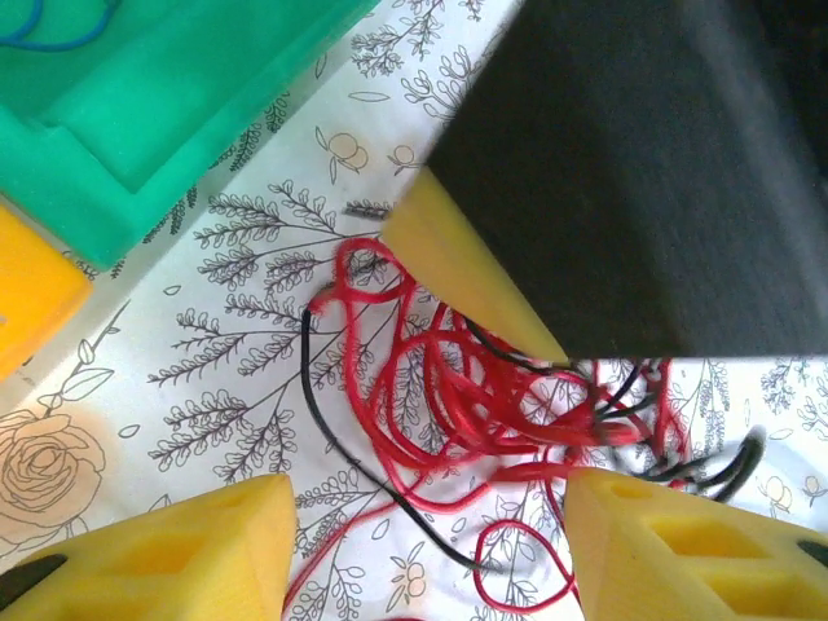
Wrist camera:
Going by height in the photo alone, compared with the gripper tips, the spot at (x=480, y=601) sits lower.
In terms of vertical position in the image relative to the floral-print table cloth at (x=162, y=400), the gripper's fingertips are further down.
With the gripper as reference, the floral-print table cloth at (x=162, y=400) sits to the left.
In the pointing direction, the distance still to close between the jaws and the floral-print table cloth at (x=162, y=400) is 1.4in.
